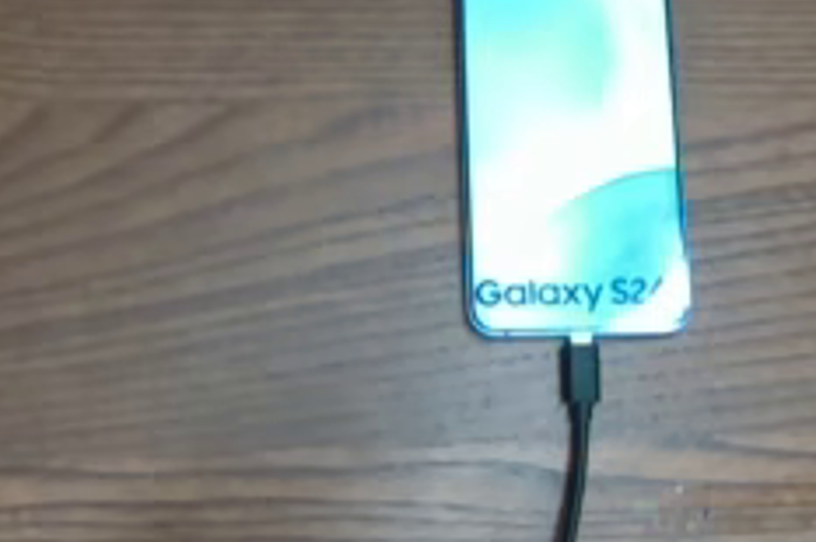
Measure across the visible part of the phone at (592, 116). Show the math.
Physical size ≈ 7.3 cm
Opposite edges: (464, 120), (674, 114)
Apparent size = √((674 − 464)² + (120 − 114)²) = 210 px
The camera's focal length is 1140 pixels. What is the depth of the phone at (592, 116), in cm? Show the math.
Depth = focal length × physical size / apparent size = 1140 × 7.3 / 210 = 39.6 cm
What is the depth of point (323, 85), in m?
0.394
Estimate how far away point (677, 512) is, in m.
0.380
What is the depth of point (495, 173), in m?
0.387
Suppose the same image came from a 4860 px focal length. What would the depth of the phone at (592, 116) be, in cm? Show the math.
Depth = focal length × physical size / apparent size = 4860 × 7.3 / 210 = 168.9 cm
